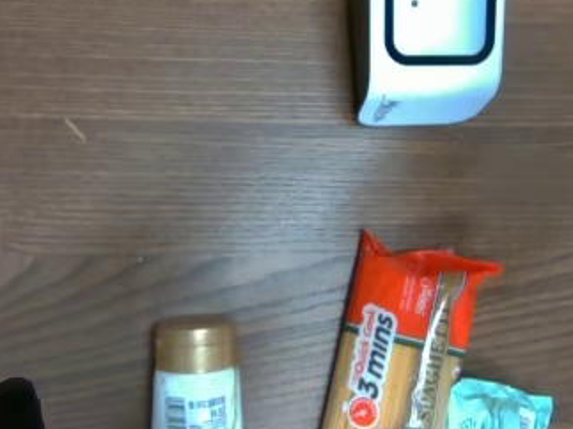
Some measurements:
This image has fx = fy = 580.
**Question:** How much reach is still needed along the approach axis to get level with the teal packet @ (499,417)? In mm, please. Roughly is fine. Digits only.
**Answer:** 207

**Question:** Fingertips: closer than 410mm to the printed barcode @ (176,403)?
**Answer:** yep

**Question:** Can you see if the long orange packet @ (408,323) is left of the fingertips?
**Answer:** nope

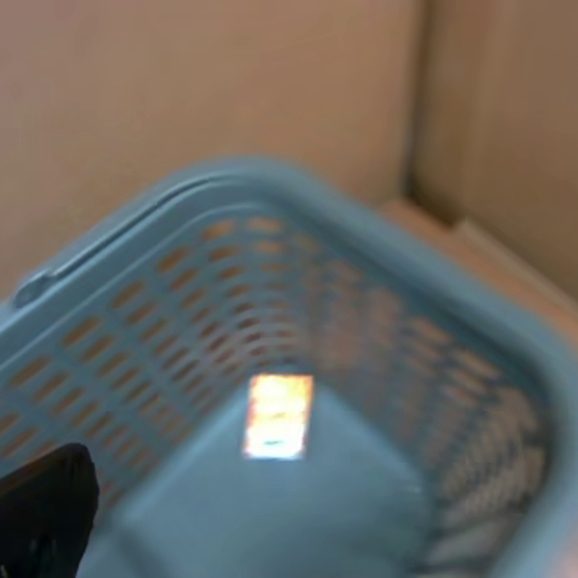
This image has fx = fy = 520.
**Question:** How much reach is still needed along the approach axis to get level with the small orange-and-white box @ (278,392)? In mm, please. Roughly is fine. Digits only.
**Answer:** 328

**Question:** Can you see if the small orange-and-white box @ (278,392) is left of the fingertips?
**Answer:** yep

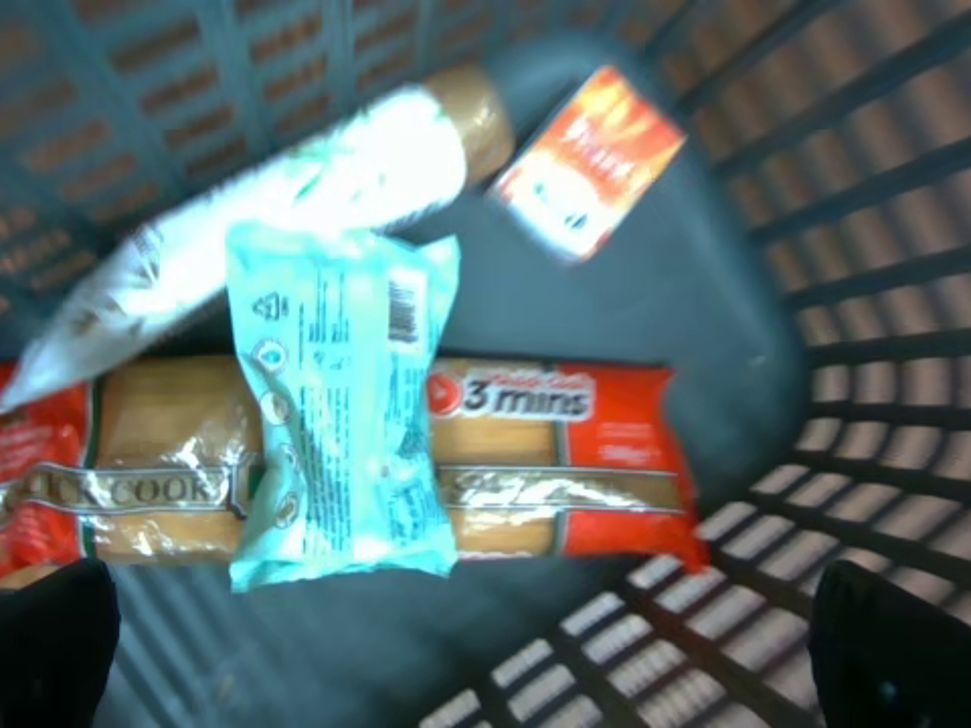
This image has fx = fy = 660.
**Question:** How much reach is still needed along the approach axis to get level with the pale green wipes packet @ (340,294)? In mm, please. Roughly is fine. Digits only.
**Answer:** 135

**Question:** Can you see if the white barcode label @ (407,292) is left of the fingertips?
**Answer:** yep

